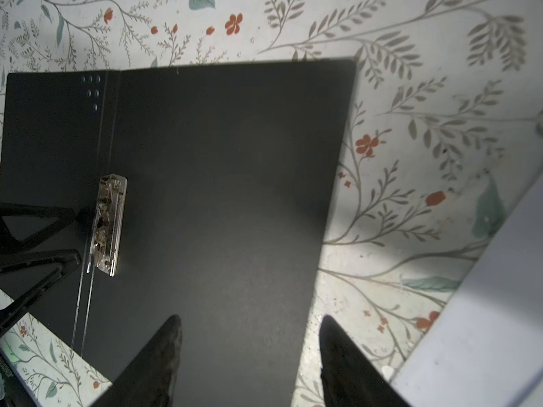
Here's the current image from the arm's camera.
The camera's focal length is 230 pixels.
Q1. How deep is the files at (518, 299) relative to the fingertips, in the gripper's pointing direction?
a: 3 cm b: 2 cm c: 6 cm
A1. b

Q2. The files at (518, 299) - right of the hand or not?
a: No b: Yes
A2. b

